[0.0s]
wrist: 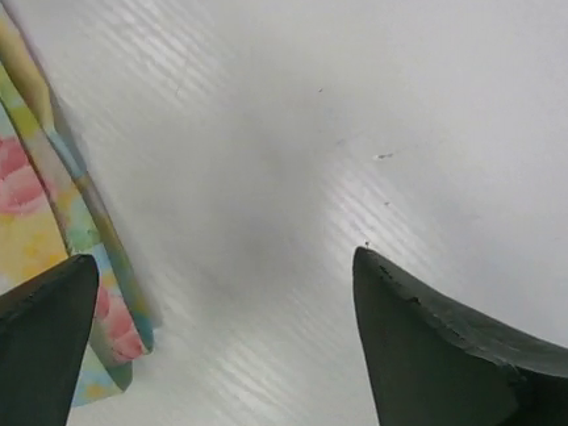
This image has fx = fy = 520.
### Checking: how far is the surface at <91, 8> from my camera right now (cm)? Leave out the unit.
18.3

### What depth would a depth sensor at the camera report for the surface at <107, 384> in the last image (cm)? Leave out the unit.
20.0

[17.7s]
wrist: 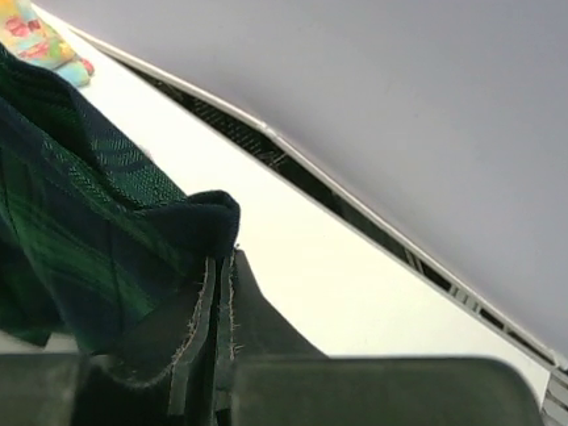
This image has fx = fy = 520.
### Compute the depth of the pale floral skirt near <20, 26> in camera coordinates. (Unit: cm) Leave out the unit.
72.5

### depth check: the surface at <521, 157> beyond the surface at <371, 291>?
no

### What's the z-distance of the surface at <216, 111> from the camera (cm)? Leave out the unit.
78.7

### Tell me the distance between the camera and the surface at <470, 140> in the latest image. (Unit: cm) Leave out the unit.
59.7

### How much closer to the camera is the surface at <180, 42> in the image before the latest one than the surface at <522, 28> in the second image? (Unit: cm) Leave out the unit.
30.4

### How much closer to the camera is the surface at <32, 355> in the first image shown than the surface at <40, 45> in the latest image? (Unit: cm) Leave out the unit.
60.5

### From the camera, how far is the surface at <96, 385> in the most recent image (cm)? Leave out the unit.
3.5

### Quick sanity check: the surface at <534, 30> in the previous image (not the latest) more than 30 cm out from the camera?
no

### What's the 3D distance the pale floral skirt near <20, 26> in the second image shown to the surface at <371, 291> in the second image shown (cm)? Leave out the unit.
62.5

